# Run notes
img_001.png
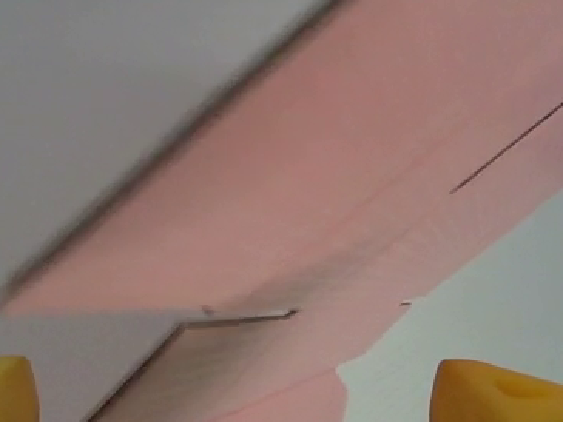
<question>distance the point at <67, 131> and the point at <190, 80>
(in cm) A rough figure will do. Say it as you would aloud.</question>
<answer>ten centimetres</answer>
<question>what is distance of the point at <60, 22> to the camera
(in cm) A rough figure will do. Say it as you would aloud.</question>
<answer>thirty-four centimetres</answer>
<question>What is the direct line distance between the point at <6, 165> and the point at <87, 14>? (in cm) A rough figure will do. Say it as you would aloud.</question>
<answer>twelve centimetres</answer>
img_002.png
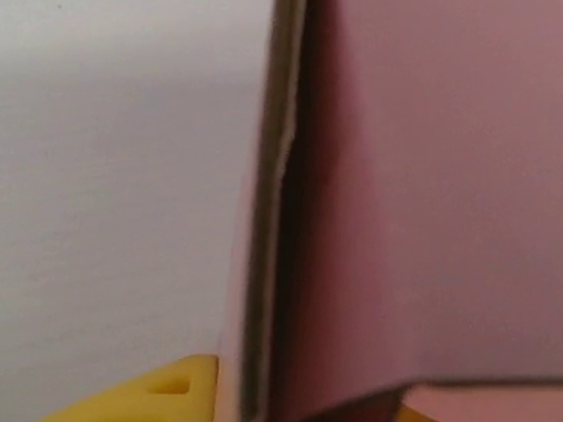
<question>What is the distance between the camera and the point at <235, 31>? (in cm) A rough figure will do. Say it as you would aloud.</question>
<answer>seventeen centimetres</answer>
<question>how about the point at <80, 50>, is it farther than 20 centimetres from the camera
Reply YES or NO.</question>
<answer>NO</answer>
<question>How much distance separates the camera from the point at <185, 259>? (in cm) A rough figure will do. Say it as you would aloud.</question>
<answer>thirteen centimetres</answer>
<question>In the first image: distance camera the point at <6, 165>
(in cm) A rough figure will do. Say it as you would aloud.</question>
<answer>twenty-eight centimetres</answer>
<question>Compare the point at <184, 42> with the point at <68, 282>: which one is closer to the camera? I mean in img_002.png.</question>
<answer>the point at <68, 282></answer>
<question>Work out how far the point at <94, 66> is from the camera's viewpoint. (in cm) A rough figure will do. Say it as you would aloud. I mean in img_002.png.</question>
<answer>fifteen centimetres</answer>
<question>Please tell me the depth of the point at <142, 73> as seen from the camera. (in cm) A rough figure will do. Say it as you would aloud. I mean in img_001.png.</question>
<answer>thirty-six centimetres</answer>
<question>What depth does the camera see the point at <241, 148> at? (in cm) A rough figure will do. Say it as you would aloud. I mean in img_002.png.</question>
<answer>fifteen centimetres</answer>
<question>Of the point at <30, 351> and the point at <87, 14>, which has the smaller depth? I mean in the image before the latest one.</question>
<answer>the point at <30, 351></answer>
